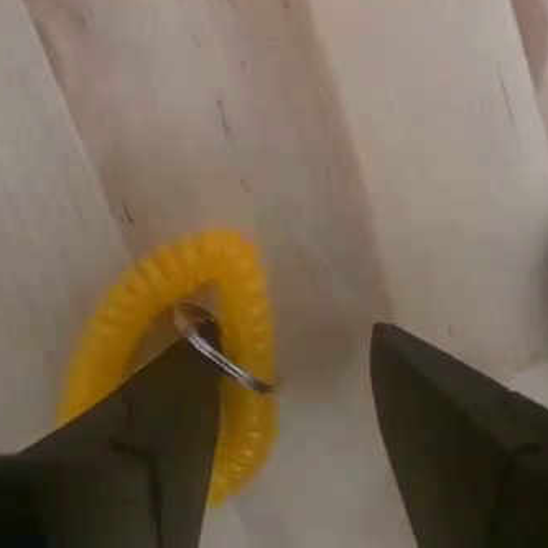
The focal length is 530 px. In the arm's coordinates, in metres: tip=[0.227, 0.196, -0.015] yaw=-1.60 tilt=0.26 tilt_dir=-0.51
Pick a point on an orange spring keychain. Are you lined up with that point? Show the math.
Orange spring keychain: pixel (247, 321)
Where the gripper would land: (295, 339)
Error right in the picture ≈ -0.011 m
Error up in the picture ≈ 0.008 m
Picture right, in the arm's axes = (cos(yaw), sin(yaw)) = (cos(-1.60), sin(-1.60)) = (-0.029, -1.000)
Picture up, in the arm's axes = (-sin(yaw), cos(yaw)) = (1.000, -0.029)
Move = error right × picture right + error up × picture up = -0.011 × (-0.029, -1.000) + 0.008 × (1.000, -0.029) = (0.008, 0.011) m
Target = tip + move = (0.227, 0.196) + (0.008, 0.011) = (0.235, 0.207) m
Length of the move = √(0.008² + 0.011²) = 0.014 m
Lined up (within 0.02 m)? 0.014 < 0.02, so yes
